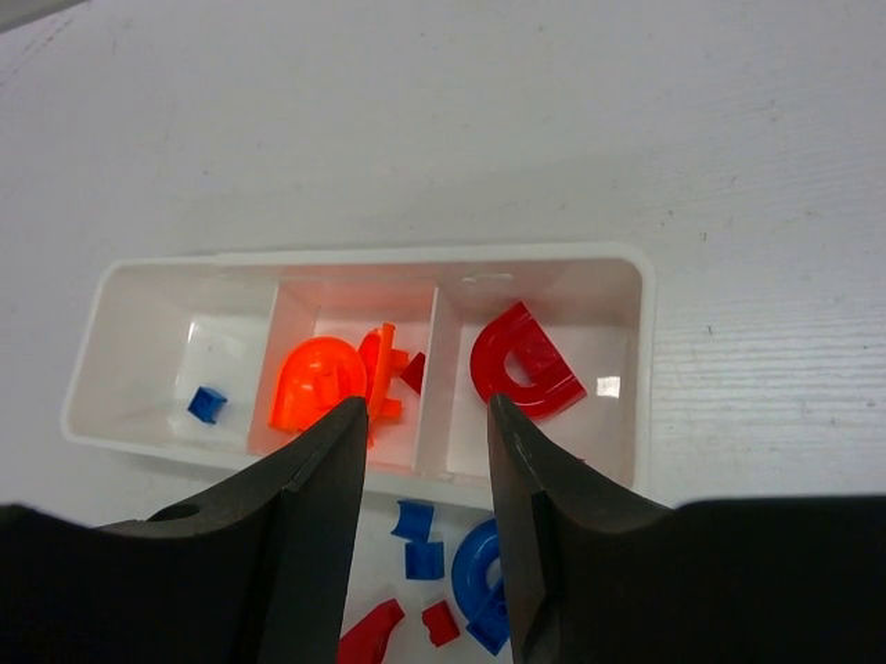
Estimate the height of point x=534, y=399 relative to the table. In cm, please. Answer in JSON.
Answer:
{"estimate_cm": 1.7}
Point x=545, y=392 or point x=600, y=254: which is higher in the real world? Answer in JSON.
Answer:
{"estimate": "point x=600, y=254"}
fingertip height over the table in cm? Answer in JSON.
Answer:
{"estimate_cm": 11.5}
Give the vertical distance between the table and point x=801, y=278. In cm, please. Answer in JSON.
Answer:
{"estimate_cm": 0.0}
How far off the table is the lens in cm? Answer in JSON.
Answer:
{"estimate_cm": 25.2}
